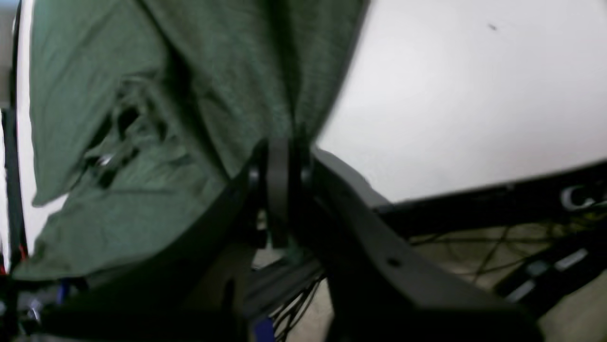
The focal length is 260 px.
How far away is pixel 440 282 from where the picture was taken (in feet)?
0.171

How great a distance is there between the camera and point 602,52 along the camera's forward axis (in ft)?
0.231

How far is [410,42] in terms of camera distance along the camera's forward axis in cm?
9.7

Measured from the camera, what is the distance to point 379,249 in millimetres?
61
